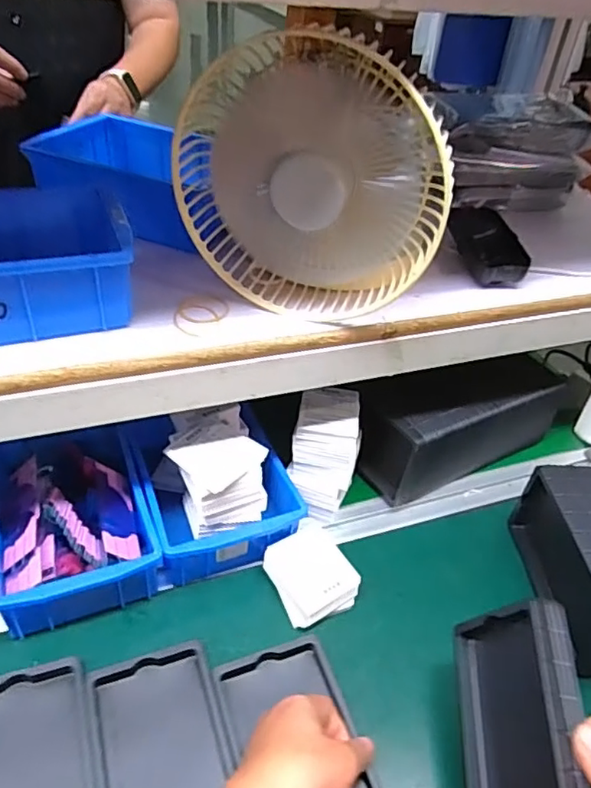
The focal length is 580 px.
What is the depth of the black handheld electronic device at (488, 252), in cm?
56.9
